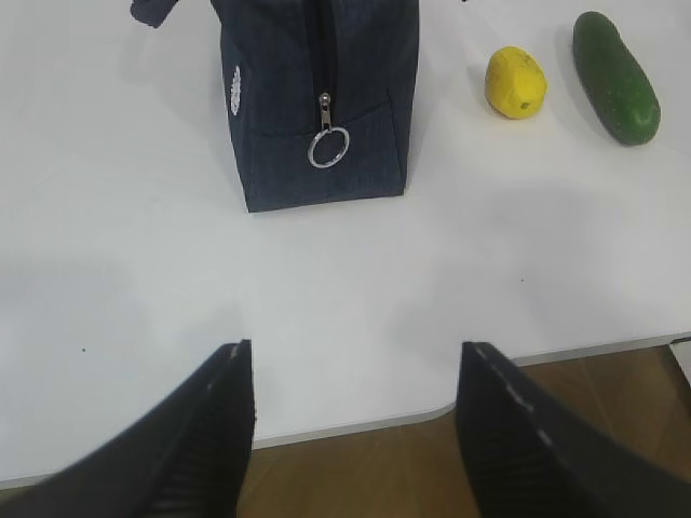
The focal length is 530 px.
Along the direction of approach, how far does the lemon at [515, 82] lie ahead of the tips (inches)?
15.1

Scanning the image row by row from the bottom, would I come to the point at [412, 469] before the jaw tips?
yes

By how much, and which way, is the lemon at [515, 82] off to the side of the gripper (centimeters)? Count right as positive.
14.4

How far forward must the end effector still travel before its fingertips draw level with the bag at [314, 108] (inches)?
10.5

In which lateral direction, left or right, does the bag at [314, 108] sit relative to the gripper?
left

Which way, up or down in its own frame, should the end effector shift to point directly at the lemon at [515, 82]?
up

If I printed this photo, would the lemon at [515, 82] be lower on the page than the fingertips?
no

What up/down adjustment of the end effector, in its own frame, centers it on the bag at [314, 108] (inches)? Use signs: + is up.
1.1

